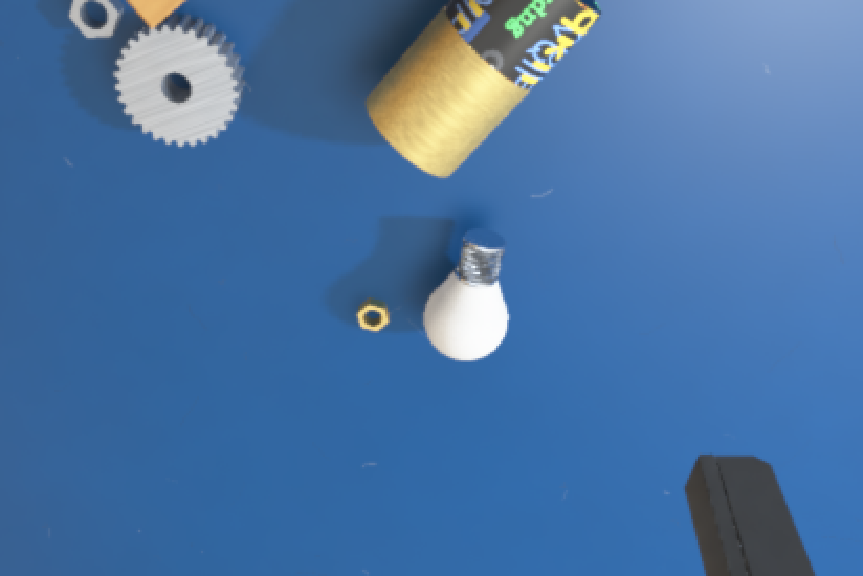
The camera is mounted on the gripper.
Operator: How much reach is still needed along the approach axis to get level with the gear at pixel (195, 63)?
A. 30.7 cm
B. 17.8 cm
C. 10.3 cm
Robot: B. 17.8 cm
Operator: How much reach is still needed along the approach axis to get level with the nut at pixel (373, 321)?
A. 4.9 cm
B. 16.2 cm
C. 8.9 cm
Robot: B. 16.2 cm
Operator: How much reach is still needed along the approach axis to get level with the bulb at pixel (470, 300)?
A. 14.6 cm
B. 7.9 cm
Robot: A. 14.6 cm
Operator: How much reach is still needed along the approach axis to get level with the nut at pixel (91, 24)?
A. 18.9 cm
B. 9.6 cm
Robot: A. 18.9 cm
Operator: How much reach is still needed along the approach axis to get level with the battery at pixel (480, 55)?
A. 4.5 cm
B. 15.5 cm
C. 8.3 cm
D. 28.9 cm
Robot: B. 15.5 cm
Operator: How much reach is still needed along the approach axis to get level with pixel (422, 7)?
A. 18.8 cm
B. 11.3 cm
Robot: A. 18.8 cm
